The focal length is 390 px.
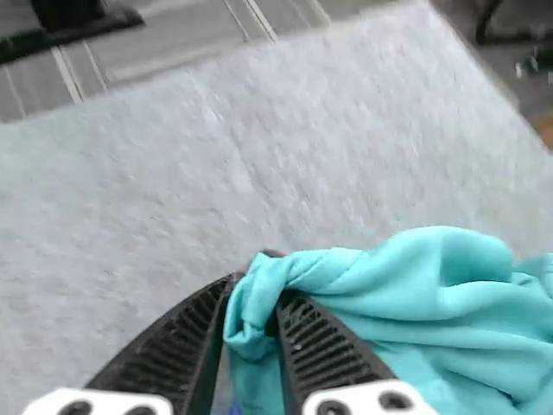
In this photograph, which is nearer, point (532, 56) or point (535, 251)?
point (535, 251)

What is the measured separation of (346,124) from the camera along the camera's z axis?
37.6 centimetres

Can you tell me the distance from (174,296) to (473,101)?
1.137 feet

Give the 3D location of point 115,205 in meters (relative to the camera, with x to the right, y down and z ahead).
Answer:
(-0.122, 0.001, 0.318)

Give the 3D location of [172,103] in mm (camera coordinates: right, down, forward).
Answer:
(-87, -92, 360)

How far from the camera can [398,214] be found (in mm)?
347

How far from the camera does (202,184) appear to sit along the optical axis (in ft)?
1.096

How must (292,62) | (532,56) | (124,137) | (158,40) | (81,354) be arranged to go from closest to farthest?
(81,354) → (124,137) → (292,62) → (158,40) → (532,56)

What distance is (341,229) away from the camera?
33.5cm

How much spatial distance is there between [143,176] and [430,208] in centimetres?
25.2

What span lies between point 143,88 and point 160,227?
0.449ft

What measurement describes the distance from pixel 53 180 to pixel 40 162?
0.067ft

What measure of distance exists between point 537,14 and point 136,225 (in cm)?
197.5

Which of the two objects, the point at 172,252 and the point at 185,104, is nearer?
the point at 172,252

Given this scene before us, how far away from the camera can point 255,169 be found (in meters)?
0.346

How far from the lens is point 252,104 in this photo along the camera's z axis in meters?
0.371

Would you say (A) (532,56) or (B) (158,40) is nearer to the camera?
(B) (158,40)

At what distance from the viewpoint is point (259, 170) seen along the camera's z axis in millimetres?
346

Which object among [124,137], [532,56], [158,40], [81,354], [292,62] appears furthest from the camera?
[532,56]

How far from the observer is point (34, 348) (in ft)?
0.895

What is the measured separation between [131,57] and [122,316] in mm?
990

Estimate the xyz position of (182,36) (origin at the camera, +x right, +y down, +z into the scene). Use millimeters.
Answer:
(-249, -492, 1167)

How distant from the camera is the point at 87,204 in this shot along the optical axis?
1.033 ft
